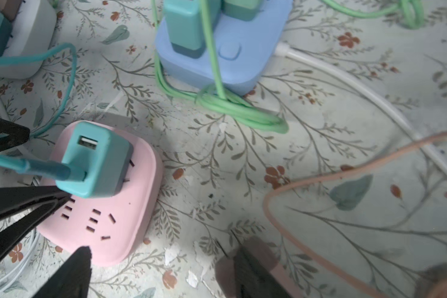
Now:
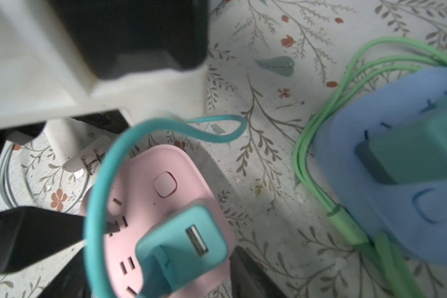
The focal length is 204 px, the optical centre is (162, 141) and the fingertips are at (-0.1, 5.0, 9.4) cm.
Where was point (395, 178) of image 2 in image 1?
[192, 48]
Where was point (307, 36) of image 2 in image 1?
[124, 4]
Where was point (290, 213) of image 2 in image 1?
[178, 121]
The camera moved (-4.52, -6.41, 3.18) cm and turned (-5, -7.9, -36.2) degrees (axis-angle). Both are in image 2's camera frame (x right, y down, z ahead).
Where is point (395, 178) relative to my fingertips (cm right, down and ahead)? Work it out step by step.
In image 1: (192, 48)
Lens distortion: small
Without the rotation = (192, 48) rotated by (5, 7.9, 36.2) degrees = (282, 70)
Shift in x = 282 - 395 = -113 px
Pixels from centre = 282 - 162 = 120 px
Depth = (focal length · move right - pixels from centre · move ahead) / shift = (204 · (-4.52) - 120 · 3.18) / (-113) = (-922.08 - 381.6) / (-113) = -1303.68 / (-113) = 11.5 cm
Right of the camera = (x - centre x) · depth / focal length = (395 - 162) · 11.5 / 204 = 13.1 cm
Down from the camera = (y - centre y) · depth / focal length = (178 - 141) · 11.5 / 204 = 2.1 cm
Offset = (right, down, depth) - fingertips = (13.1, 2.1, 11.5) - (-0.1, 5.0, 9.4) = (13.2, -2.9, 2.1) cm
Between the fingers? no
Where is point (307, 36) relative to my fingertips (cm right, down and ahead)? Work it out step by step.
In image 1: (124, 4)
Lens distortion: small, but non-square pixels can throw off triangulation
Depth by eye ≈ 18.7 cm
Right of the camera ≈ 13.4 cm
Down from the camera ≈ -9.1 cm
Offset = (right, down, depth) - fingertips = (13.4, -9.1, 18.7) - (-0.1, 5.0, 9.4) = (13.5, -14.1, 9.3) cm
Between the fingers? no
